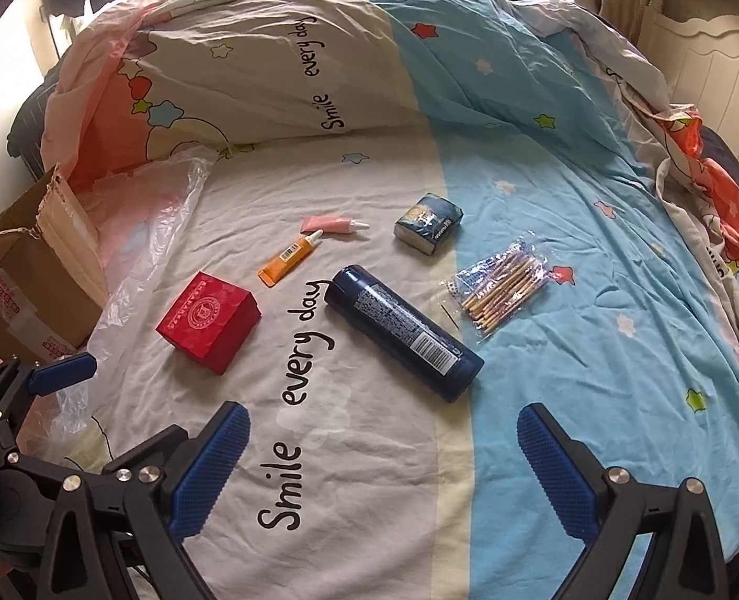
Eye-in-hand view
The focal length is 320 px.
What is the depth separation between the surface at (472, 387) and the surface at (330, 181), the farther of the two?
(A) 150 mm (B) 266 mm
(A) 150 mm
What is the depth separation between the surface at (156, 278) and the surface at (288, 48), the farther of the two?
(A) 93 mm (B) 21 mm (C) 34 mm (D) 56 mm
(D) 56 mm
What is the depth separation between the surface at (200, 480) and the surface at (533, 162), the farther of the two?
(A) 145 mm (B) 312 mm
(B) 312 mm
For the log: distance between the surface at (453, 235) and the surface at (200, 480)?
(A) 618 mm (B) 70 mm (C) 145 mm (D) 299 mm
(D) 299 mm
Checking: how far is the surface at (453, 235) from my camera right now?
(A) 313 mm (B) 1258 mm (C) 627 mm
(A) 313 mm
